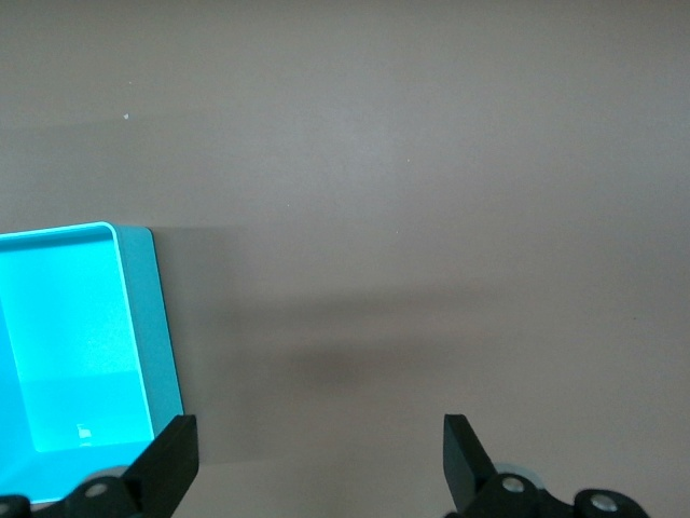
the surface at 237,268 → the surface at 346,454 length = 30.8 cm
camera depth of the surface at 237,268 = 56.1 cm
depth reading for the surface at 292,89 = 52.9 cm
